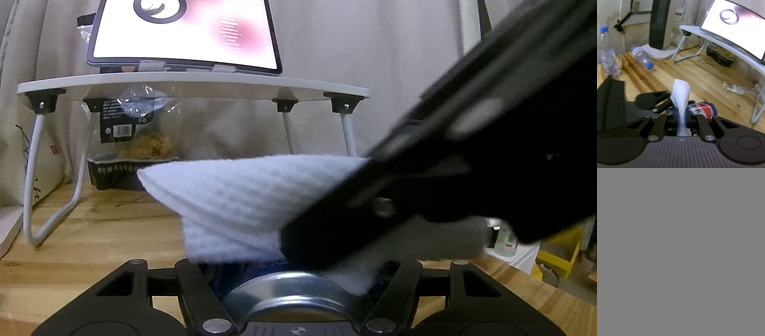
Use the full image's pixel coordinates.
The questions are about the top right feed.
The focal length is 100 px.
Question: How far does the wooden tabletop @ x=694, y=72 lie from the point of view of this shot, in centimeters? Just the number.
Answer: 46.6

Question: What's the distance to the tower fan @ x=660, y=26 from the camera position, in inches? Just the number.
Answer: 16.9

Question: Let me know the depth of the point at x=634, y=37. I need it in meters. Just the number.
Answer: 0.531

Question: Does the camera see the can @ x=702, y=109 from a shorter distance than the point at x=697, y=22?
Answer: Yes

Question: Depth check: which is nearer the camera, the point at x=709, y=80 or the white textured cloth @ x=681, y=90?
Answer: white textured cloth @ x=681, y=90

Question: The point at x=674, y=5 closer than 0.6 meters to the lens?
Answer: Yes

